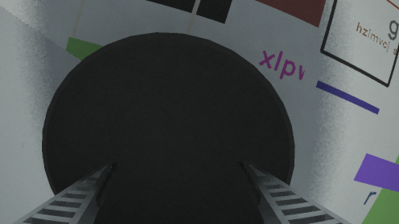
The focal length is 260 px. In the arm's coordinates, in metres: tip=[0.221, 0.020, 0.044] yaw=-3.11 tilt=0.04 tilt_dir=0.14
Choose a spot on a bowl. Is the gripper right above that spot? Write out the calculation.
Bowl: pixel (168, 144)
Where the gripper would land: (180, 135)
Error right in the picture ~ -0.008 m
Error up in the picture ~ -0.008 m
Picture right, in the arm's axes = (cos(yaw), sin(yaw)) = (cos(-3.11), sin(-3.11)) = (-1.000, -0.032)
Picture up, in the arm's axes = (-sin(yaw), cos(yaw)) = (0.032, -1.000)
Move = error right * picture right + error up * picture up = -0.008 * (-1.000, -0.032) + (-0.008) * (0.032, -1.000) = (0.008, 0.008) m
New position = tip + move = (0.221, 0.020) + (0.008, 0.008) = (0.229, 0.028) m
Length of the move = sqrt(0.008**2 + 0.008**2) = 0.011 m
Lined up (within 0.02 m)? 0.011 < 0.02, so yes
